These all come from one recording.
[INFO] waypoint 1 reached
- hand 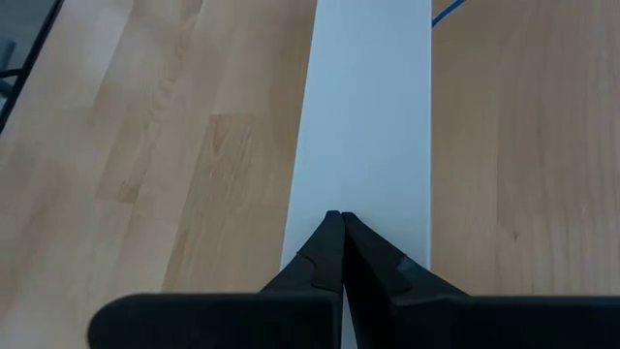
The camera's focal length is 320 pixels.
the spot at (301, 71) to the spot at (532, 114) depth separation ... 5.3 cm.
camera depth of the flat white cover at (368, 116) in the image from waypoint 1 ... 11.7 cm.
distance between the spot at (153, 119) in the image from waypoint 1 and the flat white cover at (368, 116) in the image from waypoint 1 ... 18.7 cm.
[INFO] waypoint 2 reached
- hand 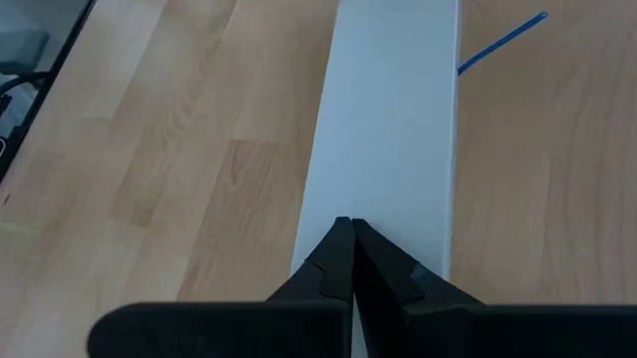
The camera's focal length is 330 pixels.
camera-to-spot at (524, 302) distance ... 13.5 cm.
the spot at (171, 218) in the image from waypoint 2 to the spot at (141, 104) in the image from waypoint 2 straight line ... 10.1 cm.
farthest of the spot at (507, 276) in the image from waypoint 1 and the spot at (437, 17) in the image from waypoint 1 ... The spot at (437, 17) in the image from waypoint 1.
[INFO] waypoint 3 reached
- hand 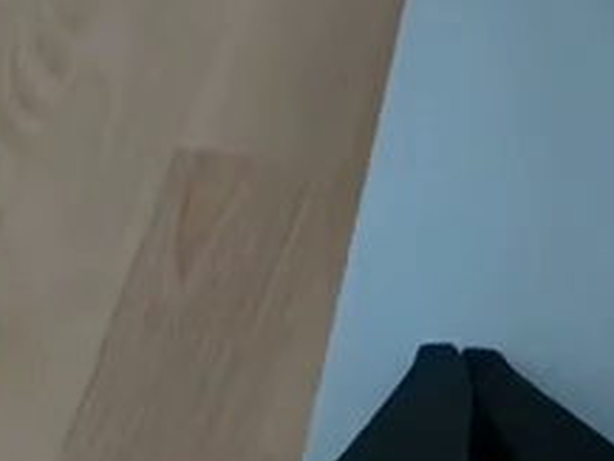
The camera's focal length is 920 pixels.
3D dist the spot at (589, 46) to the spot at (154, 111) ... 13.1 cm.
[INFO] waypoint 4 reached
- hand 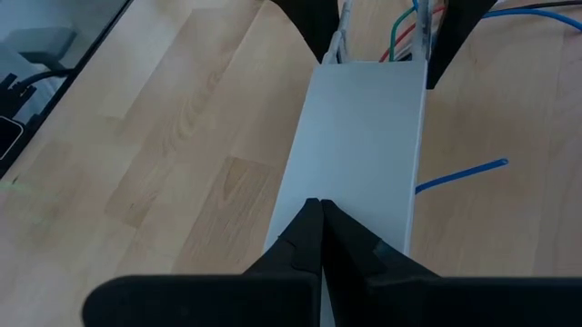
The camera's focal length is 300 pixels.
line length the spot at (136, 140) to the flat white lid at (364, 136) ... 21.0 cm.
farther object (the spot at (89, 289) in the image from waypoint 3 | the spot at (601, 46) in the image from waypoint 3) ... The spot at (89, 289) in the image from waypoint 3.
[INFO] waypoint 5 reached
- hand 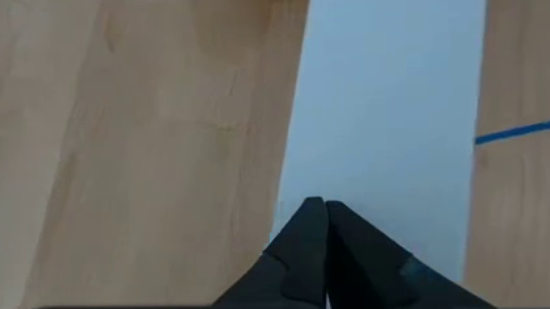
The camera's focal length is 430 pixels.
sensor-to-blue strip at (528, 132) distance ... 19.0 cm.
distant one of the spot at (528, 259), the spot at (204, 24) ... The spot at (204, 24).
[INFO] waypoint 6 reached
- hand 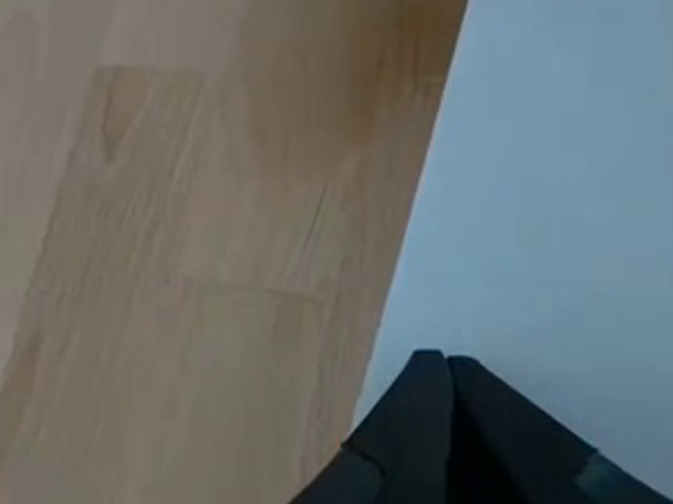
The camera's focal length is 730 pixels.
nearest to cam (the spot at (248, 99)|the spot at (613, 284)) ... The spot at (613, 284).
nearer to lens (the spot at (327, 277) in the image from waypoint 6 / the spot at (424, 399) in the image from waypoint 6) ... The spot at (424, 399) in the image from waypoint 6.
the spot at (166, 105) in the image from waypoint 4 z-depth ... 24.9 cm.
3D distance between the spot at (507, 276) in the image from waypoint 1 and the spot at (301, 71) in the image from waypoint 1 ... 16.4 cm.
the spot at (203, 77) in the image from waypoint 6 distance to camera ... 21.7 cm.
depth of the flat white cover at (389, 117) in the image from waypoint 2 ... 12.0 cm.
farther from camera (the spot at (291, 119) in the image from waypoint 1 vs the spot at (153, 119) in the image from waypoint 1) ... The spot at (153, 119) in the image from waypoint 1.
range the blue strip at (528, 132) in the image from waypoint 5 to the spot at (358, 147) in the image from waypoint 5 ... 11.9 cm.
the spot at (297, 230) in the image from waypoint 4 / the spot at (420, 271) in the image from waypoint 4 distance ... 3.2 cm.
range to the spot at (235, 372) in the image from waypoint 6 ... 18.9 cm.
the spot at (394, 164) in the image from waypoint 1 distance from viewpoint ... 11.0 cm.
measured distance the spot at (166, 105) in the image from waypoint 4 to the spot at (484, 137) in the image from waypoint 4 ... 23.3 cm.
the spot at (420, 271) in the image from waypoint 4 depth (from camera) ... 6.1 cm.
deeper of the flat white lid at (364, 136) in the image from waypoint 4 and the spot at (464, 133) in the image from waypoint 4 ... The spot at (464, 133) in the image from waypoint 4.
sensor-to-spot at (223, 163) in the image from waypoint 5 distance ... 21.6 cm.
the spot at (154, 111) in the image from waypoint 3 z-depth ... 22.6 cm.
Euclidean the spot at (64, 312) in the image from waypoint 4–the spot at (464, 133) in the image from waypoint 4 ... 28.7 cm.
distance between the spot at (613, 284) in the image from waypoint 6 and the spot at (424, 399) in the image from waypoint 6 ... 3.5 cm.
